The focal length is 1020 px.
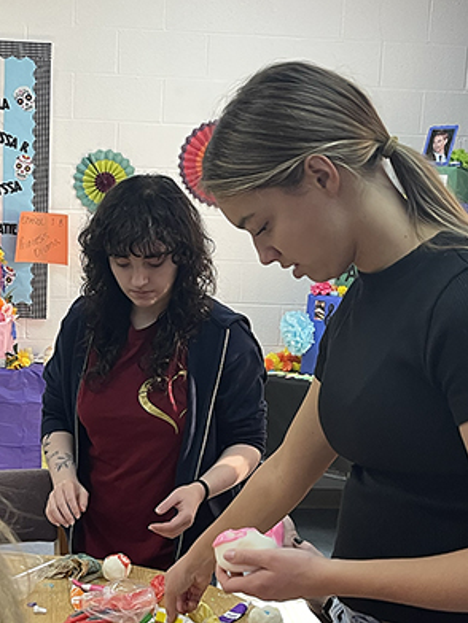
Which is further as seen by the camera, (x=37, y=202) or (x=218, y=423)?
(x=37, y=202)

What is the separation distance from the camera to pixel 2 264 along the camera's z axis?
4.45 m

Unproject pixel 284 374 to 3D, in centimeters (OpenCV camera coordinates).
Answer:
(21, 27, 438)

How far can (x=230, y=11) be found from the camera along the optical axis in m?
4.92

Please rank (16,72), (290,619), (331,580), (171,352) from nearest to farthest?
(331,580), (171,352), (290,619), (16,72)

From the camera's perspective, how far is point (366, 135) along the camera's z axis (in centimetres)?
120

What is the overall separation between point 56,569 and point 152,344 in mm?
495

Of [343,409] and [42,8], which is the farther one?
[42,8]

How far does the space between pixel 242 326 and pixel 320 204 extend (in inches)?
38.9

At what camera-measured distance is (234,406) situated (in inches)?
82.7

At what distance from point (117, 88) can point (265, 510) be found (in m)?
3.71

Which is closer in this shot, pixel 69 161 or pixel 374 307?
pixel 374 307

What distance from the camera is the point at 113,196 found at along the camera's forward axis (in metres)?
2.07

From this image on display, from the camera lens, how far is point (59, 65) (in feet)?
15.8

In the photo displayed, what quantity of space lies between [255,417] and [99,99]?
3.05 metres

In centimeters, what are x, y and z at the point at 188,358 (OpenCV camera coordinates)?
(-9, 10, 205)

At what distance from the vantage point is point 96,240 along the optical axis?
6.73ft

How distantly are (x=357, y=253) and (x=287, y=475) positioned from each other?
37 centimetres

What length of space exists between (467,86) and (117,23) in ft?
5.55

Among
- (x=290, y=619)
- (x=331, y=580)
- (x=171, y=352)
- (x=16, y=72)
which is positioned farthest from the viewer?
(x=16, y=72)

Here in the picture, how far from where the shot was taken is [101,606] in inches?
66.4

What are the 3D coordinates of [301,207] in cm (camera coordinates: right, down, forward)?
(8, -12, 118)

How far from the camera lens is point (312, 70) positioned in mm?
1211
